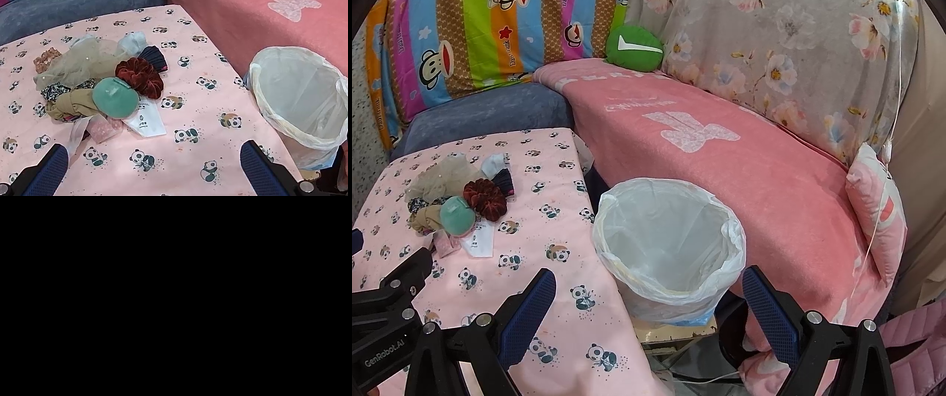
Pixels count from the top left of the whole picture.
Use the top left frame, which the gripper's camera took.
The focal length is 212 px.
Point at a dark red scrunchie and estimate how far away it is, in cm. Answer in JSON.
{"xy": [139, 76], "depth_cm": 33.0}
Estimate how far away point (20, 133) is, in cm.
32.5
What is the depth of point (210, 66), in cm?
41.1
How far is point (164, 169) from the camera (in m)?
0.27
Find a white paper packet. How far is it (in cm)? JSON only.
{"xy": [147, 122], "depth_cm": 31.6}
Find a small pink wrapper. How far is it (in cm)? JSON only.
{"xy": [103, 129], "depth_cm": 30.7}
